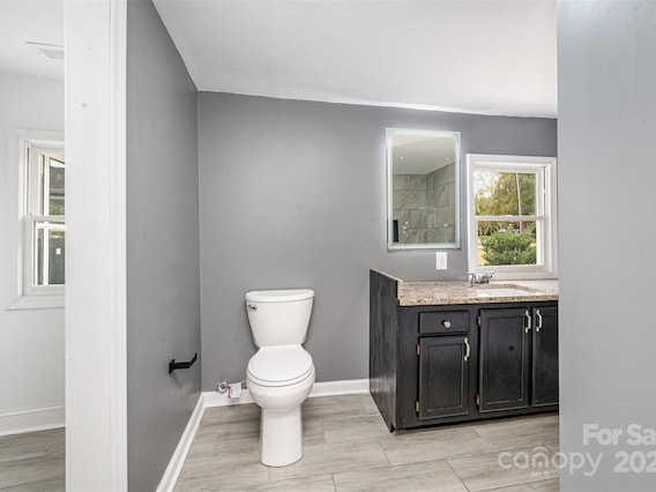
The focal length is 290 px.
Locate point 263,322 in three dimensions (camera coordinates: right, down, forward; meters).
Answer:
(-0.43, 0.52, 2.00)

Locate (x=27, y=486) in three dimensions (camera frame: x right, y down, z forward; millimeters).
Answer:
(-1481, 1186, 1469)

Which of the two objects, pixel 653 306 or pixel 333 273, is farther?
pixel 333 273

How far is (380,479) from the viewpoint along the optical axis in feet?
4.79

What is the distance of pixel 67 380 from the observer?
0.97 metres

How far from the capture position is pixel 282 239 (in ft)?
7.38

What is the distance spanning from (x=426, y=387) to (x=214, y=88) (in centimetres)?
248

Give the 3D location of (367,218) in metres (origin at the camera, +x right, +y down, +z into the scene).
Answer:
(0.32, -0.22, 2.34)

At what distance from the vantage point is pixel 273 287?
223 centimetres

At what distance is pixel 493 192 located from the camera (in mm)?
2601

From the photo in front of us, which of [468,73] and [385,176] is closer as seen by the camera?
[468,73]

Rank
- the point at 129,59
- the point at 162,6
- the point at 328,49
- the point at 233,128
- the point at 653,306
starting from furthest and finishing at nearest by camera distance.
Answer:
the point at 233,128
the point at 328,49
the point at 162,6
the point at 129,59
the point at 653,306

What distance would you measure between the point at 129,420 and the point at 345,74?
7.04ft

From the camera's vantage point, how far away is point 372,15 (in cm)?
144

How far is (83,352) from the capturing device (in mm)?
974

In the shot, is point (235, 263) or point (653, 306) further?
point (235, 263)

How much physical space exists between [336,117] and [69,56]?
1.67m

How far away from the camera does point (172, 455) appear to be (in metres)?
1.50

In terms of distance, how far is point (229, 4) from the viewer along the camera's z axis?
1382 millimetres

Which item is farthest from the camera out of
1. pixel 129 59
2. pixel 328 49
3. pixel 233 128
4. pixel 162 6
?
pixel 233 128

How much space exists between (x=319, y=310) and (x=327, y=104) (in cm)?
160

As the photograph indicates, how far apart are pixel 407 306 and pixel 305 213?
3.40 feet

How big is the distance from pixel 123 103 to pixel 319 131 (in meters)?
1.46
